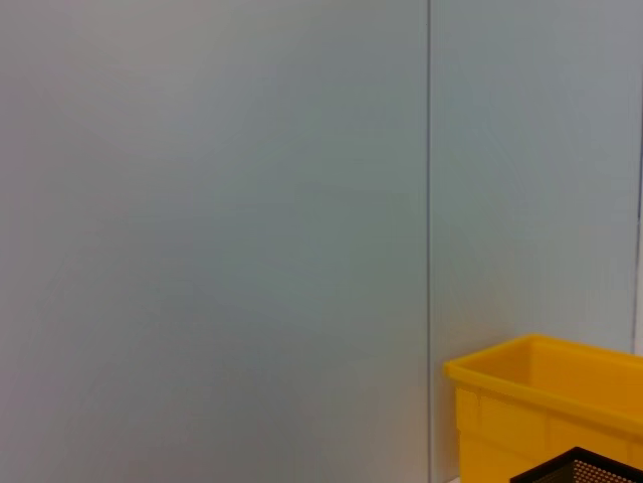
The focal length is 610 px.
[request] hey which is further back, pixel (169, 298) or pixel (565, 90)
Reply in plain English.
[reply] Between pixel (169, 298) and pixel (565, 90), the one lying at greater depth is pixel (565, 90).
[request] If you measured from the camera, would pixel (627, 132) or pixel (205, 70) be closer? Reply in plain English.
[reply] For pixel (627, 132) versus pixel (205, 70), closer to the camera is pixel (205, 70).
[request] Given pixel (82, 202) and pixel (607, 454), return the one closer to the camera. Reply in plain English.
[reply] Comparing how far pixel (82, 202) and pixel (607, 454) are from the camera, the nearer is pixel (82, 202).
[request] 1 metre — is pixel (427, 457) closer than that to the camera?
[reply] yes
